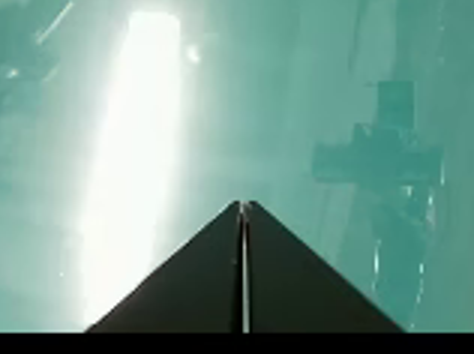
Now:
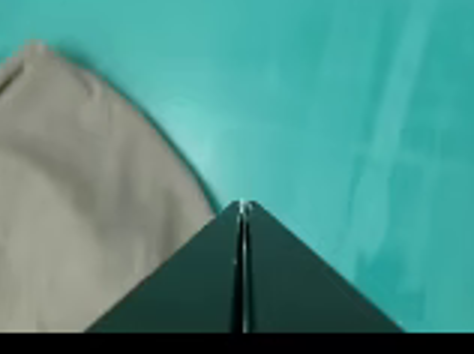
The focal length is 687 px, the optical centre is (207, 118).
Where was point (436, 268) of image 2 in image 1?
[444, 106]
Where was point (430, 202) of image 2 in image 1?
[438, 25]
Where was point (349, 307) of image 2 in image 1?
on the gripper
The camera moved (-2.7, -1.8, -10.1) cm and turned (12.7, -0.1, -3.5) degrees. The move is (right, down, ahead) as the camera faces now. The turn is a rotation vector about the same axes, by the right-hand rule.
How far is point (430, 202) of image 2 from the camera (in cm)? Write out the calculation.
In image 1: (438, 25)
Lens distortion: small
Corrected for the turn = (438, 25) rotated by (-12.7, 0.1, 3.5) degrees = (439, 192)
Disparity in y = 192 - 202 = -10 px
Pixels from centre = 192 - 118 = 74 px
Depth = (focal length * move down - pixels from centre * move ahead) / disparity = (687 * (-1.8) - 74 * (-10.1)) / (-10) = (-1236.6 - (-747.4)) / (-10) = -489.2 / (-10) = 48.9 cm
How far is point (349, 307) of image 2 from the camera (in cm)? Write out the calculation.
In image 1: it moves with the camera, so can't triangulate
Depth by eye ≈ 11.4 cm
